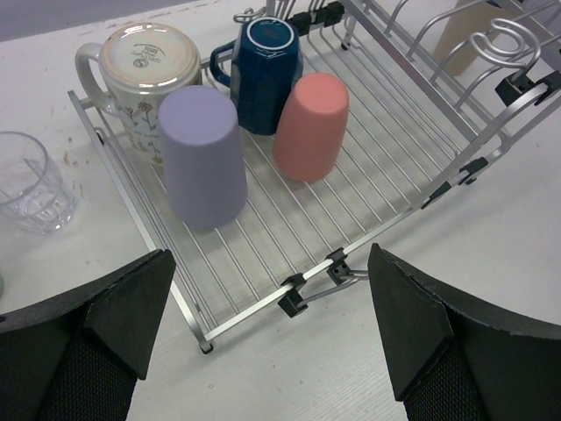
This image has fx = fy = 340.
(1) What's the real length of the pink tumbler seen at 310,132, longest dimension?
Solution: 4.6 inches
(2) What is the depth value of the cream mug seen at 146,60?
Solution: 11.6 inches
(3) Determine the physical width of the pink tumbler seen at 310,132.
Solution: 2.6 inches
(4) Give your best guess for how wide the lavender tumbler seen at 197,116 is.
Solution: 2.5 inches
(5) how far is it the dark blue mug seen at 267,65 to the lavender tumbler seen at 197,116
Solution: 4.4 inches
